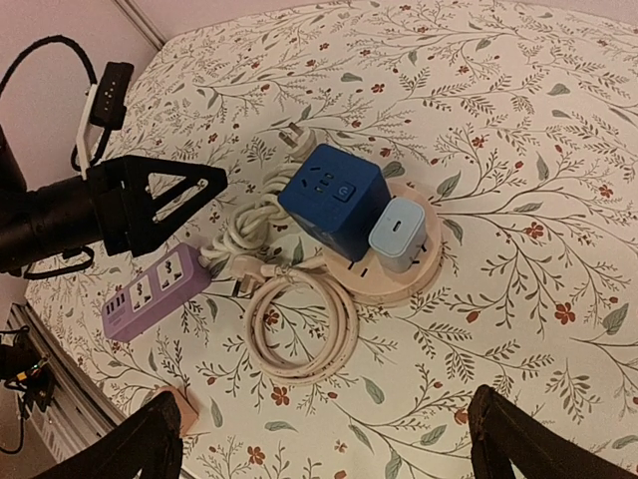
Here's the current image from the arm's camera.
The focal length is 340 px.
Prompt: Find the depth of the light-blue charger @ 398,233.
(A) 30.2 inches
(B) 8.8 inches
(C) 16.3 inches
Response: (B)

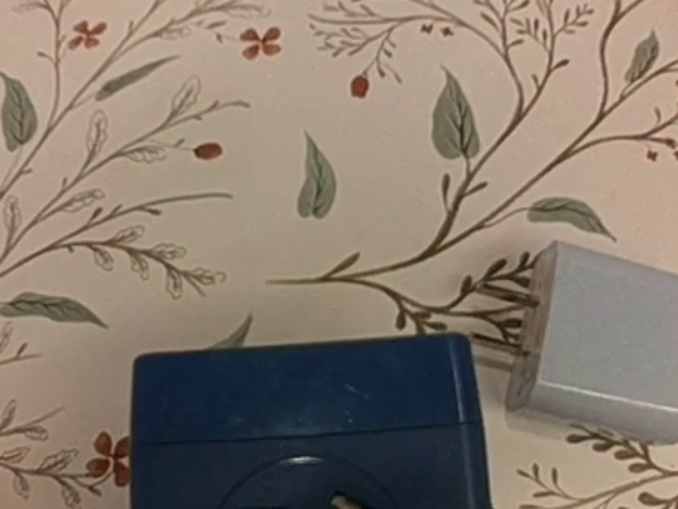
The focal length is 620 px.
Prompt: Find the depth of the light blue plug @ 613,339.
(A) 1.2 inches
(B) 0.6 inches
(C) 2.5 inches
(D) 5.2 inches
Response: (D)

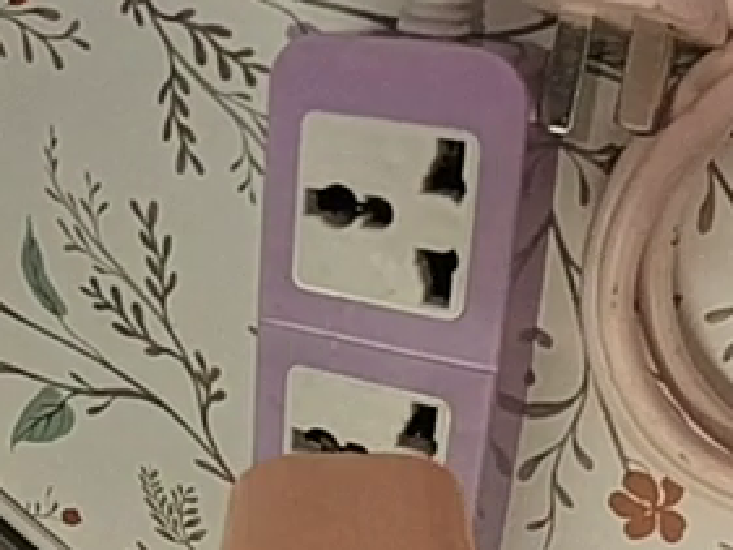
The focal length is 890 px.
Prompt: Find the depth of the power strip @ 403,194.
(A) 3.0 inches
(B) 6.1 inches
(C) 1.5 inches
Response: (B)

